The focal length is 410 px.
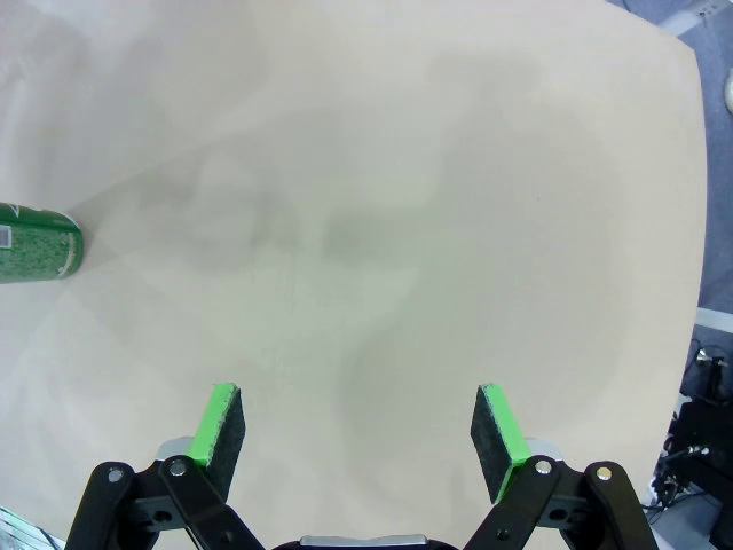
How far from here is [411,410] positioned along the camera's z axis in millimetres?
289

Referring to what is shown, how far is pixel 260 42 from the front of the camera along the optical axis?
26.5 centimetres

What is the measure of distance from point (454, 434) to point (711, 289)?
1.532 m

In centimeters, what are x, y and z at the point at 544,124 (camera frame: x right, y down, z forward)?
(13.2, -12.0, 27.8)

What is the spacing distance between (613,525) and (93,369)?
348 millimetres

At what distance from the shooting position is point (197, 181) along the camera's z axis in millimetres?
271

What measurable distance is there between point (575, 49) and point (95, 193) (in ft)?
1.325

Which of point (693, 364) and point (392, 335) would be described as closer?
point (392, 335)

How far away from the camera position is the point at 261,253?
27.7cm

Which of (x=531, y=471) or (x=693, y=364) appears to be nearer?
(x=531, y=471)

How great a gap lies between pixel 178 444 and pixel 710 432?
177.7cm

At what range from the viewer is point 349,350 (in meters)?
0.284

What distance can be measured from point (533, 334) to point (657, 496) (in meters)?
1.672

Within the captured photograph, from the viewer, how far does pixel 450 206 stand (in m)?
0.279

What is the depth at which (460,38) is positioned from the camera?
270 millimetres

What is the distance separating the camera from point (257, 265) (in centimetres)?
27.7

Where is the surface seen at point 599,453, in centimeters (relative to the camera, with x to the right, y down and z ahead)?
(19.9, 14.7, 29.9)

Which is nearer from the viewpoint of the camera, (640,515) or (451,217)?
(640,515)

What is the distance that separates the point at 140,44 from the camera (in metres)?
0.260

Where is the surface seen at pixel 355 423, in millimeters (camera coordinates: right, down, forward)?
(-10, 101, 288)

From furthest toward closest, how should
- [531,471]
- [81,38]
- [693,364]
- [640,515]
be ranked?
[693,364] > [81,38] > [531,471] > [640,515]

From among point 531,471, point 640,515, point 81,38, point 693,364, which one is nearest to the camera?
point 640,515

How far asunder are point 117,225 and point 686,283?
47.6 cm
